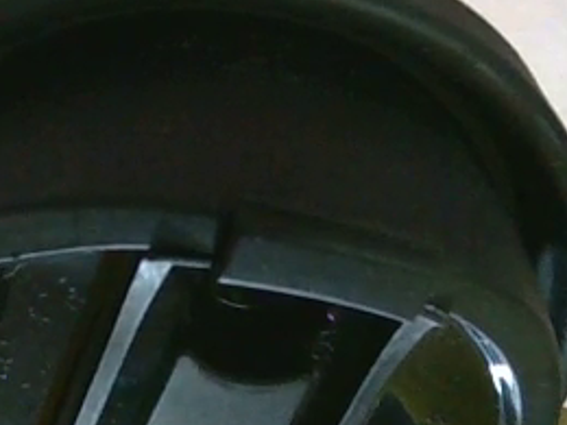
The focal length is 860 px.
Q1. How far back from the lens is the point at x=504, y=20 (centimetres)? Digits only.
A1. 19.7

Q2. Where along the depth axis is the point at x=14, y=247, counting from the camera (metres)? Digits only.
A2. 0.068

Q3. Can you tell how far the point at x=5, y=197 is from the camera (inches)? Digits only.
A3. 2.7

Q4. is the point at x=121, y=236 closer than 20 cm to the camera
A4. yes

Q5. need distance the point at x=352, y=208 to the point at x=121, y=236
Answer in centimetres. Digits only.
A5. 1.9

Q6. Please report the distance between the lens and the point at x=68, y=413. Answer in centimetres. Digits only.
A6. 8.1

